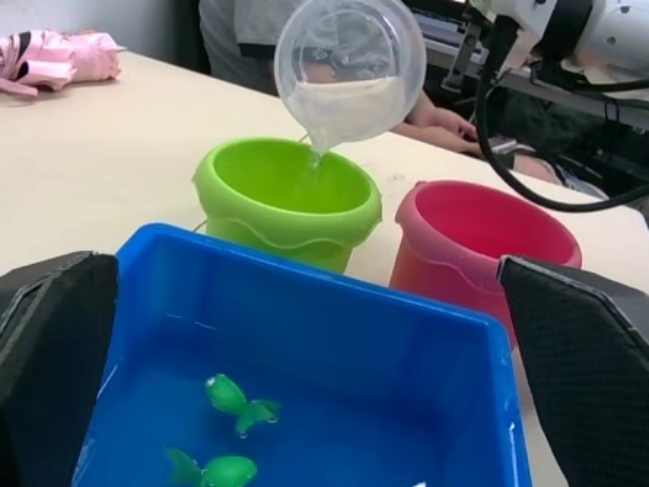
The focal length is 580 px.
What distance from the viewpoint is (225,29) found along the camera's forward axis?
2.972ft

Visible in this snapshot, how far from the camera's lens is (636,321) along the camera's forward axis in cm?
7.1

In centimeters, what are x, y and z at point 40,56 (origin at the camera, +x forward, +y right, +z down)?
(60.5, -31.2, -20.5)

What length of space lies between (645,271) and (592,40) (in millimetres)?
191

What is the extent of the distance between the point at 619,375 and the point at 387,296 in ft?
0.702

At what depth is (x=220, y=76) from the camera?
3.127 feet

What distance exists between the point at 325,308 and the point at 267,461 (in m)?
0.077

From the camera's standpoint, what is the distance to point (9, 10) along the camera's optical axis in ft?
2.245

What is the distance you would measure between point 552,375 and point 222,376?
0.223m

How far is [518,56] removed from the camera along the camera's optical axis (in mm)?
329

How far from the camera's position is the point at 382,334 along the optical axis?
290mm

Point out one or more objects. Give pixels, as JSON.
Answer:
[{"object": "clear handled cup", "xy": [346, 66]}]

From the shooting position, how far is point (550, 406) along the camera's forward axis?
0.277ft

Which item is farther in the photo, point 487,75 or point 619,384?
point 487,75

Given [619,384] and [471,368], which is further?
[471,368]

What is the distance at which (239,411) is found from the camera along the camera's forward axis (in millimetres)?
277

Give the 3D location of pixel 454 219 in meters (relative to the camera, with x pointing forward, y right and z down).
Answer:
(0.372, 0.082, -0.015)

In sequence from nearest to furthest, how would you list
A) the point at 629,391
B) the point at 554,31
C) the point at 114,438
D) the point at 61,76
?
the point at 629,391, the point at 114,438, the point at 554,31, the point at 61,76
